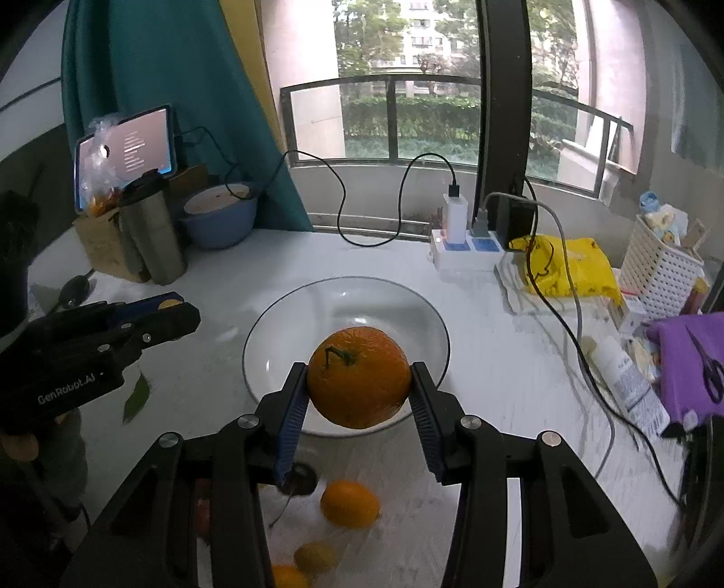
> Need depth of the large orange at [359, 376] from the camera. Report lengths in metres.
0.096 m
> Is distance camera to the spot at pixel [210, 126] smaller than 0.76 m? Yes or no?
yes
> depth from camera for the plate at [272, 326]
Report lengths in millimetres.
262 mm
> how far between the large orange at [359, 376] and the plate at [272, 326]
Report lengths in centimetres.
18.6 cm
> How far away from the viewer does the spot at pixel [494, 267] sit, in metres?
0.333 m
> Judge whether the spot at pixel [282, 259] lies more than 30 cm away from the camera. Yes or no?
yes
